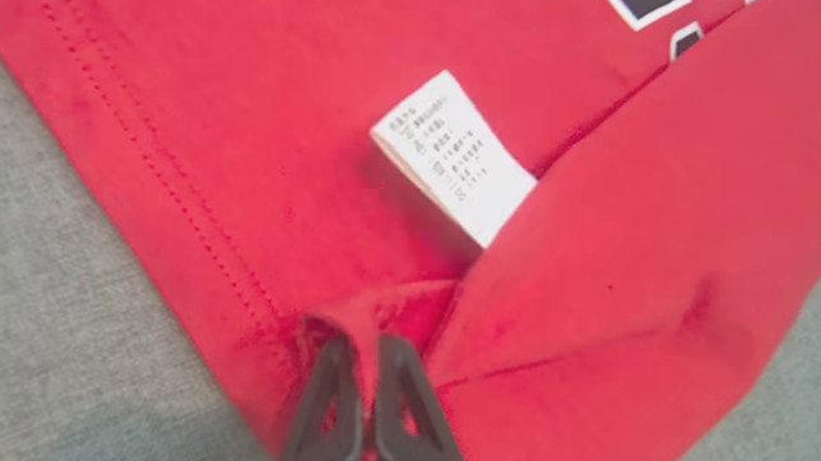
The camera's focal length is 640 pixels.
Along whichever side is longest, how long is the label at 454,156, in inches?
I'd say 1.3 inches.
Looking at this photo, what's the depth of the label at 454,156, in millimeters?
Close to 131 millimeters.
